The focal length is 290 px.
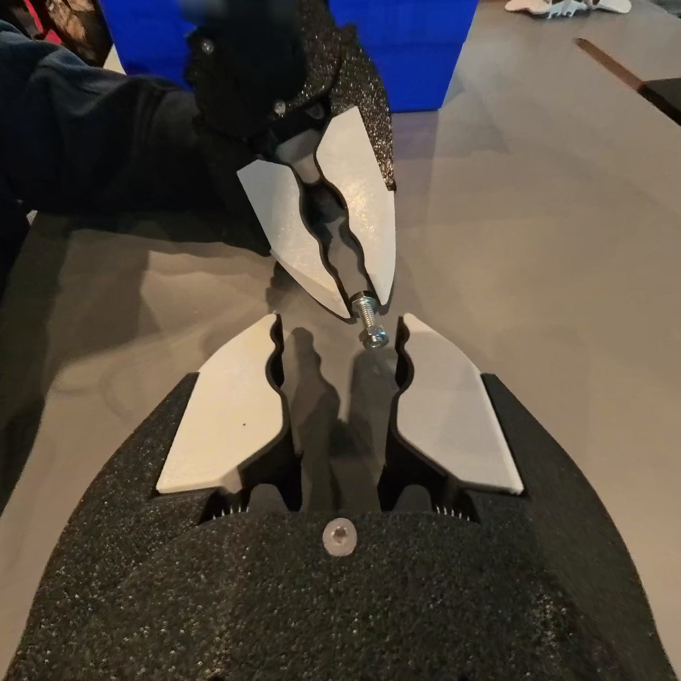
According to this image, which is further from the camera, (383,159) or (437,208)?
(437,208)

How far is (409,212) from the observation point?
0.226m

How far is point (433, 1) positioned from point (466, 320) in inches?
9.49

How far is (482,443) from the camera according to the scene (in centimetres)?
6.8

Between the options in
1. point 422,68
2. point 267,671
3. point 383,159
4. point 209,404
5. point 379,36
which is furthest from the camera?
point 422,68

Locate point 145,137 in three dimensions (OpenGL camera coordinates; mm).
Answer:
(-129, 135, -189)

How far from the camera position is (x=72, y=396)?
161 millimetres

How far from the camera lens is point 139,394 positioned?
161mm

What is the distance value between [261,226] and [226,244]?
0.078m

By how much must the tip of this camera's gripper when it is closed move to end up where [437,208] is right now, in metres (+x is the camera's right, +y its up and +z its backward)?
(0.077, 0.095, -0.085)

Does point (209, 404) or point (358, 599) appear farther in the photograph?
point (209, 404)

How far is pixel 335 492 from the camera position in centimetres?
13.8

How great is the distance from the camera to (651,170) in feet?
0.806

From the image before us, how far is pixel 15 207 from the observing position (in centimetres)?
20.7

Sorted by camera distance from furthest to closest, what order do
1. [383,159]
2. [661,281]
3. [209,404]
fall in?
[661,281] > [383,159] > [209,404]

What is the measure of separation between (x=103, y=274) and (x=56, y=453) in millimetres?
119

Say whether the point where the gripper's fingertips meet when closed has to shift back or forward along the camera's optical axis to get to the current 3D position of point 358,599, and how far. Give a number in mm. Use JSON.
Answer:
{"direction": "back", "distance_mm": 101}

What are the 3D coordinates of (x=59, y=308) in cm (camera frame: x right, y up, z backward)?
(-18.5, 2.1, -18.8)

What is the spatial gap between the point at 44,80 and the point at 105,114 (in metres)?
0.044

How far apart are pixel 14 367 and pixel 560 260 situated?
0.358 m

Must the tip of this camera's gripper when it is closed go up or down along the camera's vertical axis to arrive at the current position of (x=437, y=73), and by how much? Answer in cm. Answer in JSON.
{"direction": "up", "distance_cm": 23.2}

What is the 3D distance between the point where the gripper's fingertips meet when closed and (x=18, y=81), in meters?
0.266

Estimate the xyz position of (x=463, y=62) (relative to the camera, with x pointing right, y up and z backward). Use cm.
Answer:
(14.6, 33.1, -34.0)

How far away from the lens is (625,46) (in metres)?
0.355

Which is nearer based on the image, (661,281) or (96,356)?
(96,356)

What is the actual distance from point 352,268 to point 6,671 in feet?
0.799

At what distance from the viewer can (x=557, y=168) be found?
0.249m
